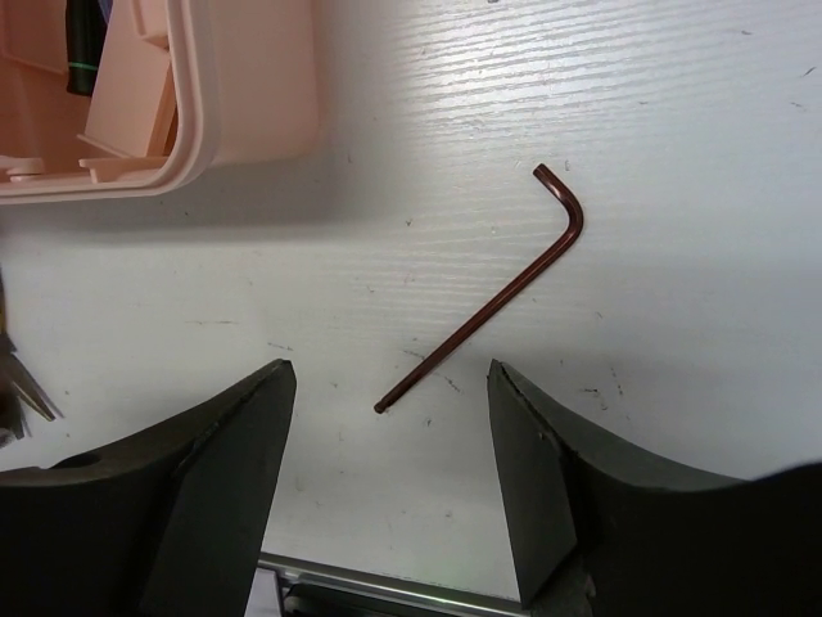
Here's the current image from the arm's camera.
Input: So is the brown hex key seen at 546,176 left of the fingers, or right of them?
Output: Right
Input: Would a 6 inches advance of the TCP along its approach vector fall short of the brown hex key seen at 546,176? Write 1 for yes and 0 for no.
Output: 0
